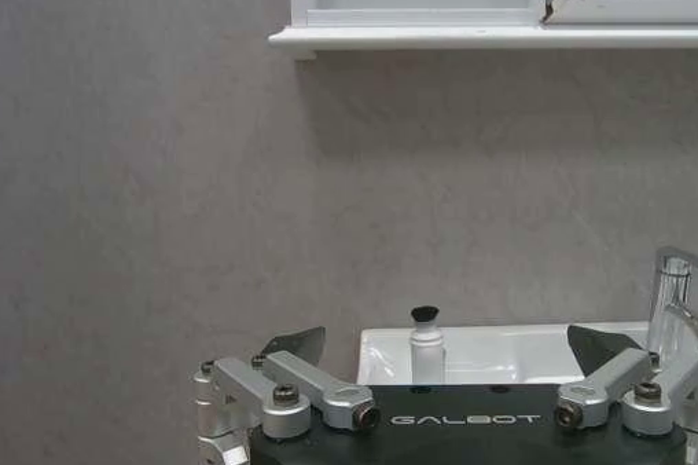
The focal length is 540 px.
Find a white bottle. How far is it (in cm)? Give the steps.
Position in the image: (426, 352)
Endpoints: (410, 345), (443, 344)
Span in pixels = sqrt((443 - 410)^2 + (345 - 344)^2) = 33 px
Real span: about 3.6 cm
Depth = focal length * real span / span in pixels = 540 * 3.6 / 33 = 58.9 cm
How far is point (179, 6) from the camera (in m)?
0.679
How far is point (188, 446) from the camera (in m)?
0.780
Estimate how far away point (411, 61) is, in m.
0.698
